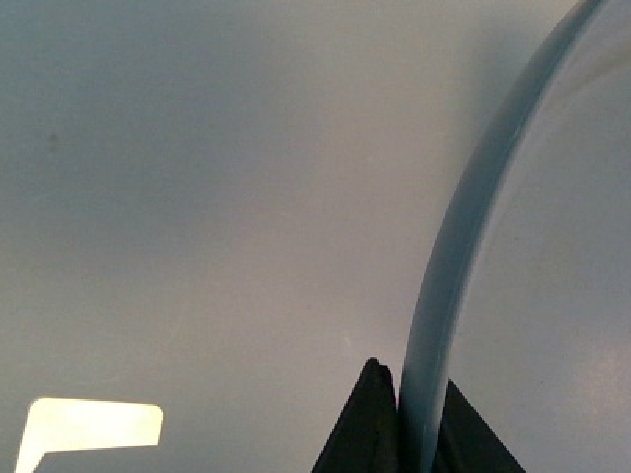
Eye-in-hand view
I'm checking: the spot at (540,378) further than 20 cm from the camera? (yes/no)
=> no
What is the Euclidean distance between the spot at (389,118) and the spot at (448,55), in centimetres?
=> 8.6 cm
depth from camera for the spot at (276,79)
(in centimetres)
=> 41.3 cm
